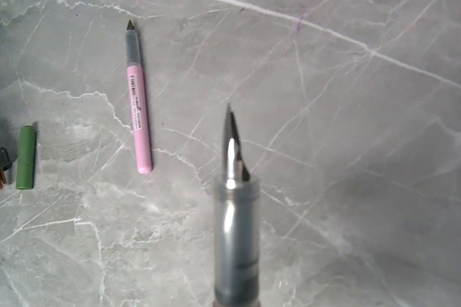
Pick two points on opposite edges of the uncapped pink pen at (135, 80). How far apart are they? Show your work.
True size ≈ 12.4 cm
Edges: (130, 20), (145, 174)
Apparent size = √((145 - 130)² + (174 - 20)²) = 155 px
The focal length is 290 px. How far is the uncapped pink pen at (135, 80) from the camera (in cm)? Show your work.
Distance from the camera = focal length × true size / apparent size = 290 × 12.4 / 155 = 23.2 cm
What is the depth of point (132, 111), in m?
0.221
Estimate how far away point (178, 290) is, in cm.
19.7
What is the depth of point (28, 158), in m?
0.280
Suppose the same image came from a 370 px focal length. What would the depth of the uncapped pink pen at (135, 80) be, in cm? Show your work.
Distance from the camera = focal length × true size / apparent size = 370 × 12.4 / 155 = 29.6 cm
